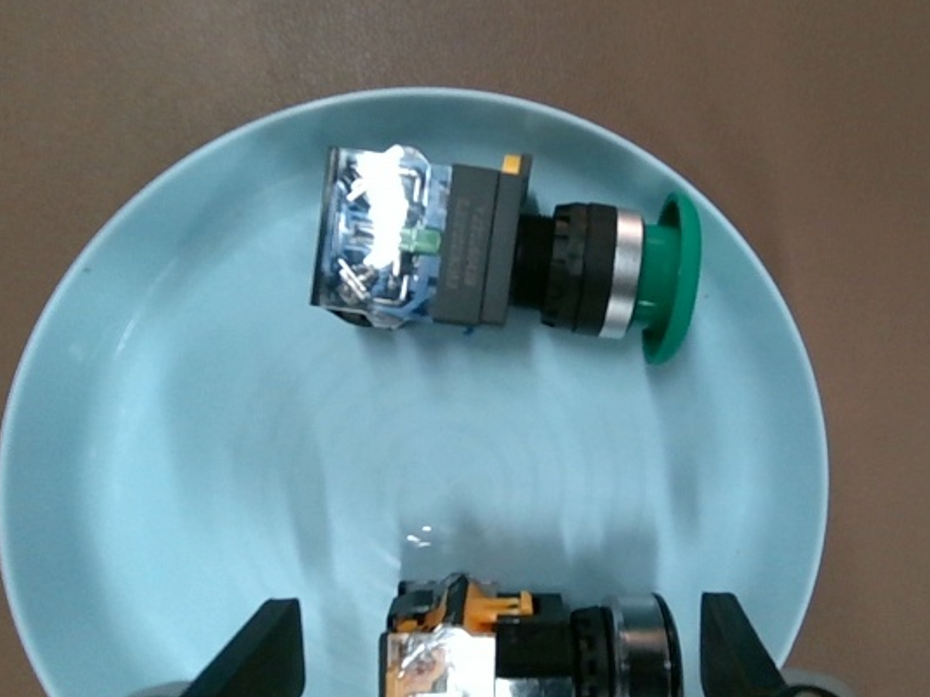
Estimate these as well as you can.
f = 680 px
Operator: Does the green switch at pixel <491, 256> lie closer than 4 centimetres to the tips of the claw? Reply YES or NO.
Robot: NO
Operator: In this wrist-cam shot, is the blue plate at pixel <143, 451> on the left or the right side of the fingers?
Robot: left
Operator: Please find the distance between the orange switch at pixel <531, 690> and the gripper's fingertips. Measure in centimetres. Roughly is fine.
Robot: 2
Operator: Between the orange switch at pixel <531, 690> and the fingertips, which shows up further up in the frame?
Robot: the fingertips
